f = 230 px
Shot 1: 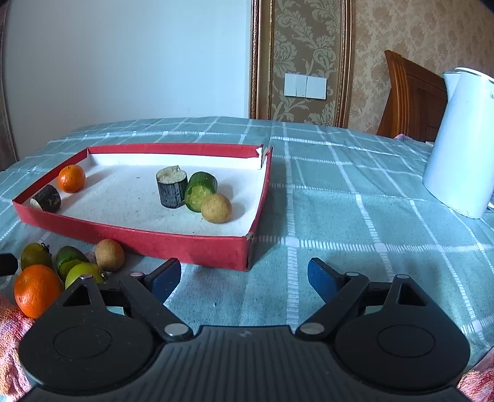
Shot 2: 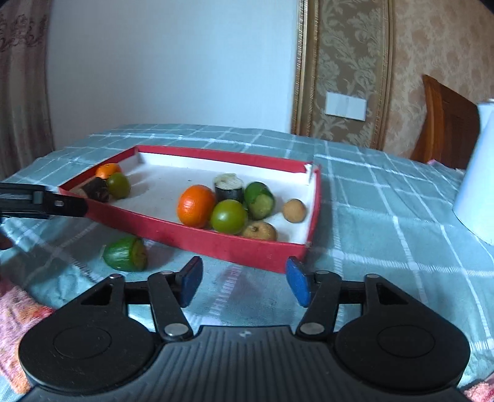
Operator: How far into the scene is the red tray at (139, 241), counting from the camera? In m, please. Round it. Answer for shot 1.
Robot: 0.17
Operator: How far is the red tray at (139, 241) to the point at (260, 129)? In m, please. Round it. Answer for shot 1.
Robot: 0.43
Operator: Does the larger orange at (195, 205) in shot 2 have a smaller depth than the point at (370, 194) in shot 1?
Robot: Yes.
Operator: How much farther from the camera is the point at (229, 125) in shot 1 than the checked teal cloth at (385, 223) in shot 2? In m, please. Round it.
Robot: 0.29
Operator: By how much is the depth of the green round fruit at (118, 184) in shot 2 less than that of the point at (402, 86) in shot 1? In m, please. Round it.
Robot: 0.48
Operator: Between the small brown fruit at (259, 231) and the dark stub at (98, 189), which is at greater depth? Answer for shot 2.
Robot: dark stub
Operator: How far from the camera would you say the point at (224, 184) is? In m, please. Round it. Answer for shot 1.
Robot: 0.29
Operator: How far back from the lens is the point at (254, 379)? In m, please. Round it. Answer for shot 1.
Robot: 0.04
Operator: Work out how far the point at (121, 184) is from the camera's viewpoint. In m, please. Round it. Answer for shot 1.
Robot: 0.28
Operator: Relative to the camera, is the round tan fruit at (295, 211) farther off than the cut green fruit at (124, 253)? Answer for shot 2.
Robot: Yes.
